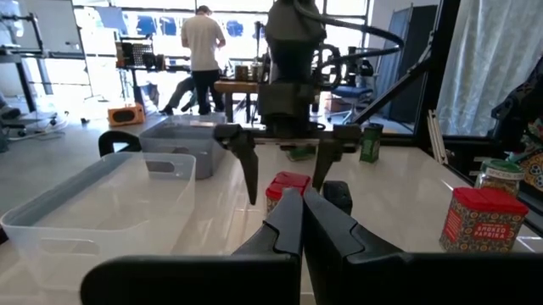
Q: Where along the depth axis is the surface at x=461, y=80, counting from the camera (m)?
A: Looks like 2.716 m.
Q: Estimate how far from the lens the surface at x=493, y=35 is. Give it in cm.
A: Its depth is about 246.2 cm.
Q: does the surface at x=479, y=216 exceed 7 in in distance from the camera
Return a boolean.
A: True
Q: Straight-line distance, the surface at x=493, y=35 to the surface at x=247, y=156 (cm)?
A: Roughly 313.8 cm in a straight line.
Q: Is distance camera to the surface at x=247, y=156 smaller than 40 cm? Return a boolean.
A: True
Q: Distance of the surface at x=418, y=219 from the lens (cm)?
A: I'd say 43.6 cm.
